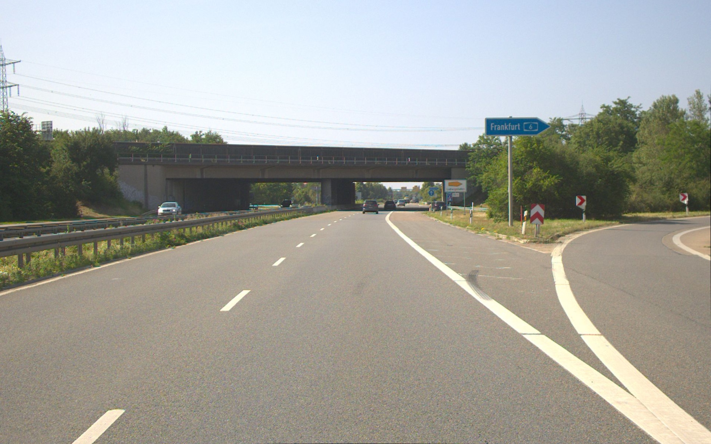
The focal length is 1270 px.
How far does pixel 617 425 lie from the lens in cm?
868

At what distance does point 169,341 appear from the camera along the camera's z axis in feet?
43.9

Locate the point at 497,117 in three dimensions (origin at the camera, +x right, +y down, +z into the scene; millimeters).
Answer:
(7516, -5199, 66170)

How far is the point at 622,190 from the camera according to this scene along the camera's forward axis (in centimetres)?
7585

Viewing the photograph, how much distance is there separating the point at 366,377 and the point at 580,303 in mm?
8320

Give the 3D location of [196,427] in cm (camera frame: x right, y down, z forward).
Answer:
(-105, 140, 850)

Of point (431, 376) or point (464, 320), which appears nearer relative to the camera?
point (431, 376)

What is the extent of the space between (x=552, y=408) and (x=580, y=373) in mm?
1884

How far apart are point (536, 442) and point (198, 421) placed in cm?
235

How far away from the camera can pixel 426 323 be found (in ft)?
51.1

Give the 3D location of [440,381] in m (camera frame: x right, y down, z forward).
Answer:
(0.73, 1.37, 10.64)

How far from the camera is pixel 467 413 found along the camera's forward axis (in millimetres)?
9105

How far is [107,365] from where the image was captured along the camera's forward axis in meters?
11.4

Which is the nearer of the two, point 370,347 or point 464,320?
point 370,347

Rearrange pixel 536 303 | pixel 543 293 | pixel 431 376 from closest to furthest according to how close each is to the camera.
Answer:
1. pixel 431 376
2. pixel 536 303
3. pixel 543 293

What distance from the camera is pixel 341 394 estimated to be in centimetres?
992

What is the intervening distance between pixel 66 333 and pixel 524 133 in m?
54.2

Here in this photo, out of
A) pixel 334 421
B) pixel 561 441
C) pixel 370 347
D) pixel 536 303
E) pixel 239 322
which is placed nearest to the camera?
pixel 561 441

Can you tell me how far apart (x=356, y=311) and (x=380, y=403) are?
24.6 ft

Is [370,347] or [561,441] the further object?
[370,347]

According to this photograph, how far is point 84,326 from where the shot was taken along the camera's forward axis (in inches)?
590

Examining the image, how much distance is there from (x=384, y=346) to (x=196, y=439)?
5.27 meters

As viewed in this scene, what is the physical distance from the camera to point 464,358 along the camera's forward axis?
12175mm
